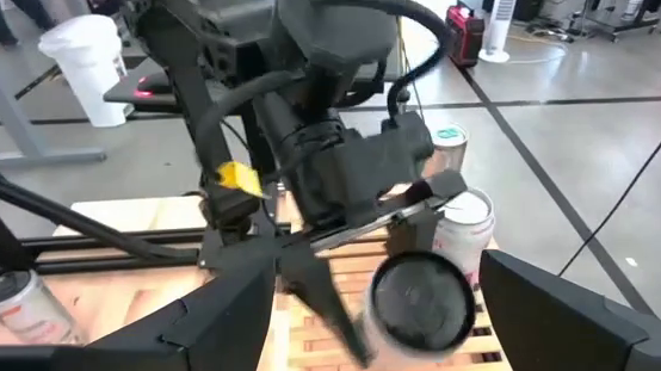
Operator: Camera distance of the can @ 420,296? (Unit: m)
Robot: 0.196 m.
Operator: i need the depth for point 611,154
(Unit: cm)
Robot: 226.4 cm.
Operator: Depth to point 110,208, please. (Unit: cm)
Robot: 78.8 cm.
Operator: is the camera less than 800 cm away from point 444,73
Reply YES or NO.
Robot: YES.
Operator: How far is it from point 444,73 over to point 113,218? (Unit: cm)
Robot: 298.1 cm.
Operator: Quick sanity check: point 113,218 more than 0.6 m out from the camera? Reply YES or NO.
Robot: YES.
